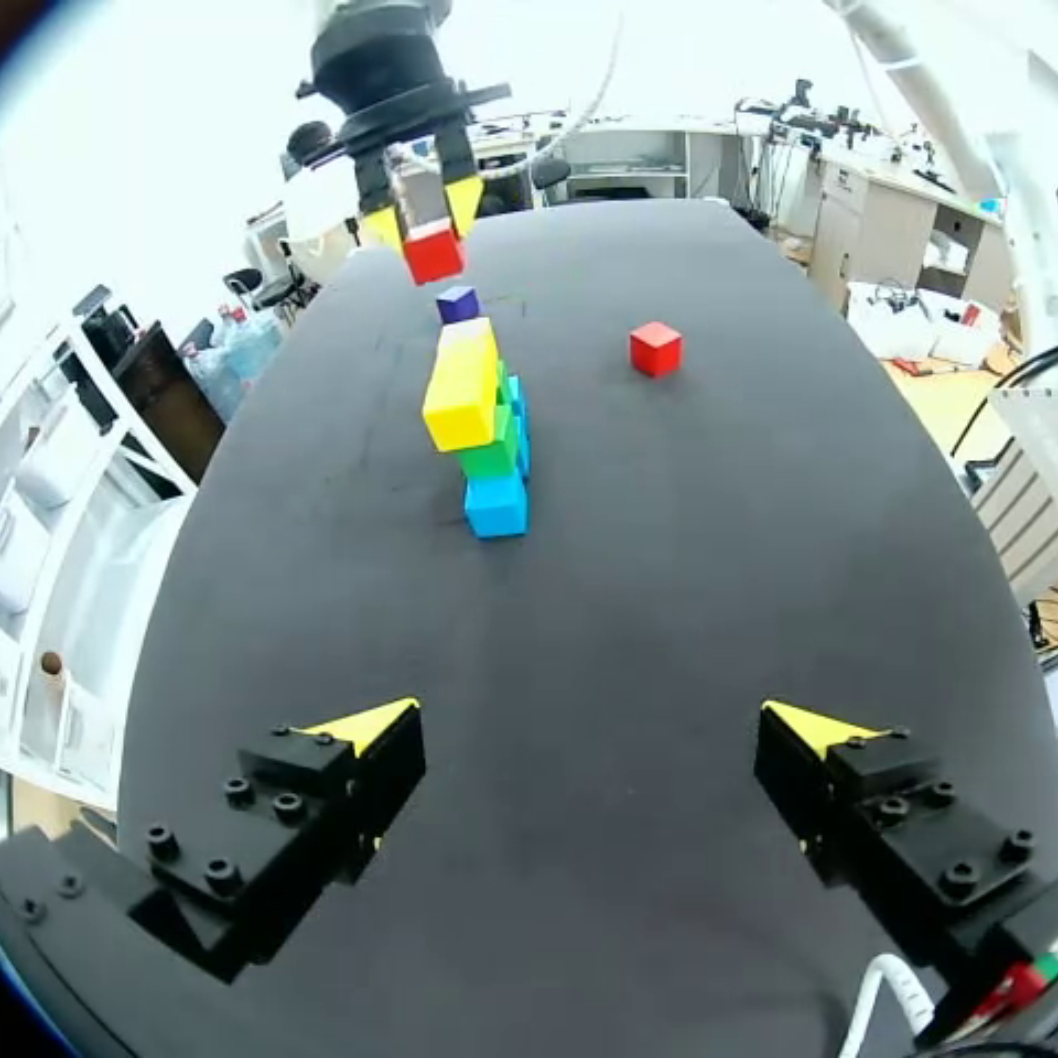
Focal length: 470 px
**Width of the end blue cube at pixel (494, 501) please.**
about 1.5 inches

**closer to camera: the end blue cube at pixel (494, 501) or the yellow cube at pixel (461, 395)?**
the yellow cube

**Estimate how far from the lens the red cube at pixel (430, 243) is.**
about 8.5 inches

